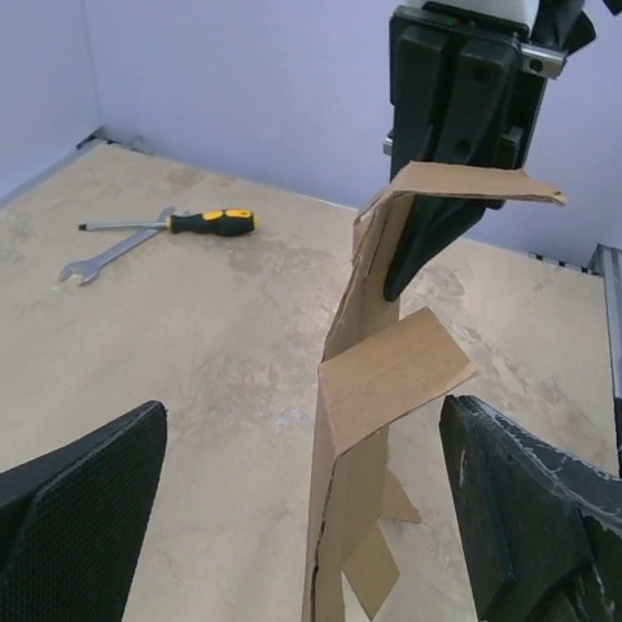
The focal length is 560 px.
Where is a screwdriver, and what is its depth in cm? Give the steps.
Pixel: (228, 223)
Edge pixels: (83, 223), (257, 223)
Apparent span = 257 - 83 = 174 px
Actual span: about 20.1 cm
Distance = focal length * actual span / apparent span = 560 * 20.1 / 174 = 64.7 cm
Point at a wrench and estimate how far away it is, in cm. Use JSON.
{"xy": [87, 268], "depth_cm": 58.5}
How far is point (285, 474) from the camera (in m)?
0.438
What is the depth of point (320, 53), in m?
0.681
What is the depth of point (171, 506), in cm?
40.8
